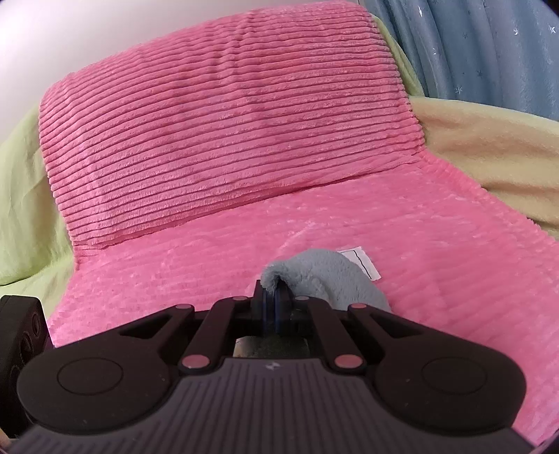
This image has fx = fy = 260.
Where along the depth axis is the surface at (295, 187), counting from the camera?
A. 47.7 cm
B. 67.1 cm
A

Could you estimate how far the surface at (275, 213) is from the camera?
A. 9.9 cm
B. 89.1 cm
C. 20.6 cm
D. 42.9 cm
D

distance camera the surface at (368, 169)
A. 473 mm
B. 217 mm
A

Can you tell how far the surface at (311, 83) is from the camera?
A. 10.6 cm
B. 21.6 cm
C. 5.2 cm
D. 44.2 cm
D

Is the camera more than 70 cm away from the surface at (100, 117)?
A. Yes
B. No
B

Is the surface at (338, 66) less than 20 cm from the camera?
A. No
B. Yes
A

